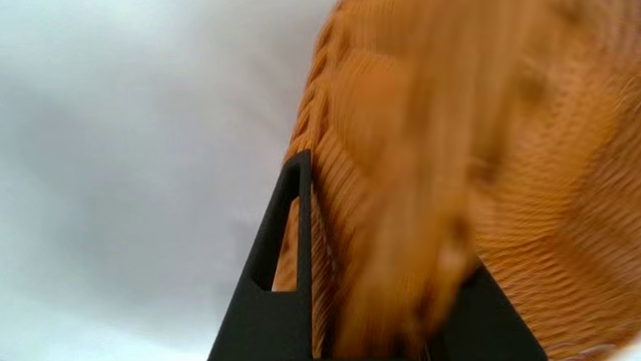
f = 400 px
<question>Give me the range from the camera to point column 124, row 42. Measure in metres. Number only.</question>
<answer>0.158</answer>
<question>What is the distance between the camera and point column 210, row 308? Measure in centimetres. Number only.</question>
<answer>21.6</answer>
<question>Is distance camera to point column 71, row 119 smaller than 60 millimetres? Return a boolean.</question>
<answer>false</answer>
